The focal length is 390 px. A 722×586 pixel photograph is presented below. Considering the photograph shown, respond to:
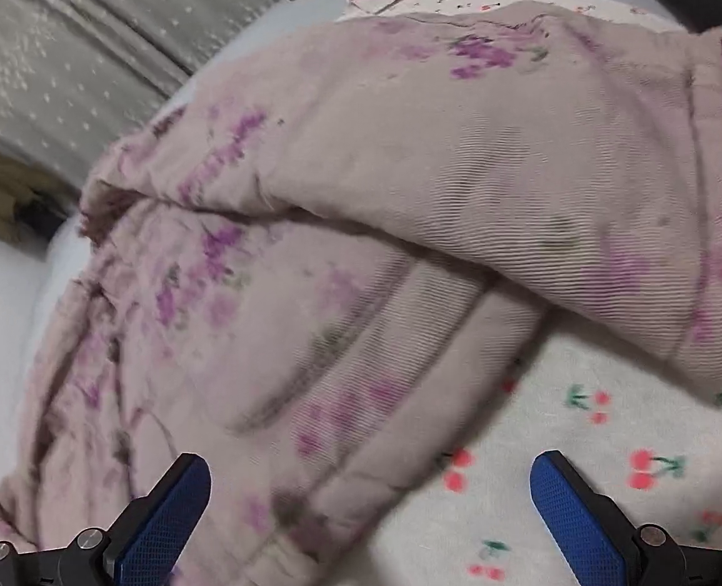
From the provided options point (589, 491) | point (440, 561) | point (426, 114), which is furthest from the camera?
point (426, 114)

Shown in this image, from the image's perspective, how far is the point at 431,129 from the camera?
138 mm

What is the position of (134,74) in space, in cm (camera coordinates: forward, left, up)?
(162.2, 125.7, 126.3)

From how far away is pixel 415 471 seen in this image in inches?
4.90

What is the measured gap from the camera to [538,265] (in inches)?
4.11

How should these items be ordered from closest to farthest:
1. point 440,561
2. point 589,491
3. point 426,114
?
point 589,491 → point 440,561 → point 426,114

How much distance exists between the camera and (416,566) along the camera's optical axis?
10.9cm

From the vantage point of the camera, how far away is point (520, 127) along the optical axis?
0.12 meters

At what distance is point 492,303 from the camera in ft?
0.43

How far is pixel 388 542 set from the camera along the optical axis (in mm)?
119

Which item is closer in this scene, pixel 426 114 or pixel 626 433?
pixel 626 433

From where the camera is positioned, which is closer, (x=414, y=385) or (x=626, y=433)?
(x=626, y=433)

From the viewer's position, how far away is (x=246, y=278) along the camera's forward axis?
0.647 ft

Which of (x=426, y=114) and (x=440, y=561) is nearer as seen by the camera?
(x=440, y=561)

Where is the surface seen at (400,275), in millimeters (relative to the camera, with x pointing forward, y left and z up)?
(149, -15, 7)

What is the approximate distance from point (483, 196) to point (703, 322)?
0.262 feet

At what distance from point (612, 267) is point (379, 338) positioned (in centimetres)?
8.5

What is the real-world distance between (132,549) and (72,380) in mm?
373

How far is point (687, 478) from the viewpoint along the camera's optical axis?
7.6cm

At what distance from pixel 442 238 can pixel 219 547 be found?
0.16 meters

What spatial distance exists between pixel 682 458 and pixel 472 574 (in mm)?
80

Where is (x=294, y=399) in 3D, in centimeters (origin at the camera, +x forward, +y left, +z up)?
(14.8, 2.7, -4.2)

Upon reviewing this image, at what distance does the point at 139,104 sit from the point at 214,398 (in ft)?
7.51
